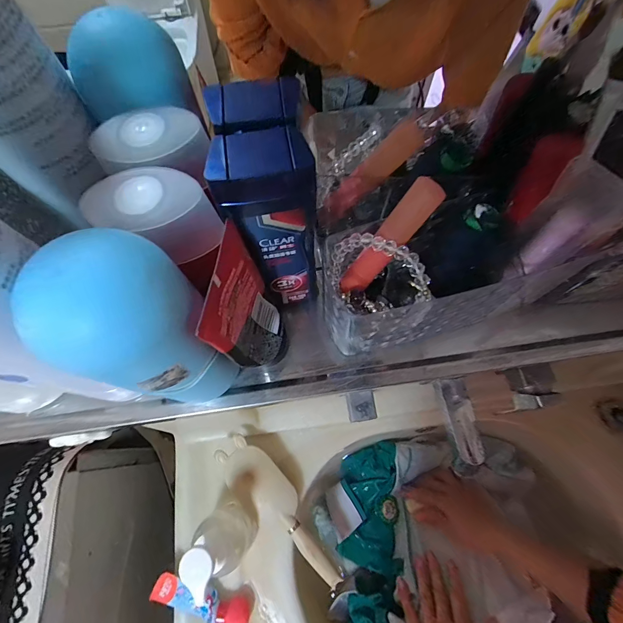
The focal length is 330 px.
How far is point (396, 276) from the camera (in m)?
0.183
